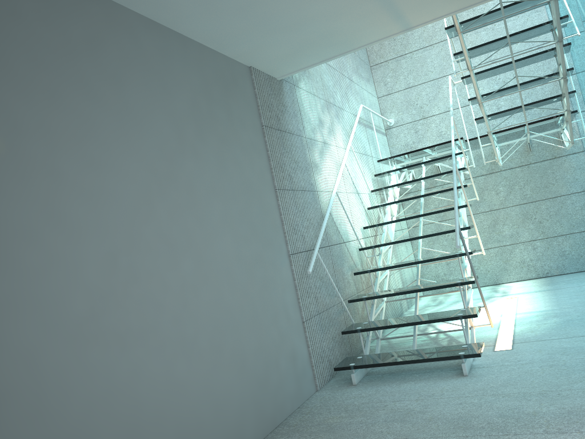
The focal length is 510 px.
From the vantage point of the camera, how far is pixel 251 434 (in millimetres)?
2290

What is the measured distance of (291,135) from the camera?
137 inches

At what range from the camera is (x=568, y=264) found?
209 inches

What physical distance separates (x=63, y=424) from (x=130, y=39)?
1.51m

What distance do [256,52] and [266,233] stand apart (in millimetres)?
1059

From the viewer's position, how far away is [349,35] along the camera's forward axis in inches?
118

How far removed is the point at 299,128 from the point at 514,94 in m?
3.08

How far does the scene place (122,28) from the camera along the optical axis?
2134 mm

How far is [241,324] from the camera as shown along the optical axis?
242cm

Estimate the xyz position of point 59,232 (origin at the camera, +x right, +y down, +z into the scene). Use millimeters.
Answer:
(-744, 97, 1618)

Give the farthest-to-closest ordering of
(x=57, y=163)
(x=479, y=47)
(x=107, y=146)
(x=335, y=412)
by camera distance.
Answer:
(x=479, y=47), (x=335, y=412), (x=107, y=146), (x=57, y=163)

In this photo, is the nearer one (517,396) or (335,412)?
(517,396)

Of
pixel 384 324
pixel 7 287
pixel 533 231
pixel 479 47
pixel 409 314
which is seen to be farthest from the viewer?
pixel 533 231

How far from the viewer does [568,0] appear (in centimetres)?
393

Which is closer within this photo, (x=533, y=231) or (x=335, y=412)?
(x=335, y=412)

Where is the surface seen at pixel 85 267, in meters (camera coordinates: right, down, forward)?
(-0.69, 0.22, 1.68)

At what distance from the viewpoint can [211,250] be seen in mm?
2343

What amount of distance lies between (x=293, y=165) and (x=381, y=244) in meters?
0.96

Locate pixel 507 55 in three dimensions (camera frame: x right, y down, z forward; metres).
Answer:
(2.35, -1.61, 5.54)

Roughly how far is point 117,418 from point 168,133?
118 centimetres

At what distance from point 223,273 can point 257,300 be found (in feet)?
1.02

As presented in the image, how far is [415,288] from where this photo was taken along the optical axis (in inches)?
130

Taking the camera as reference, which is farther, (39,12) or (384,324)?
(384,324)
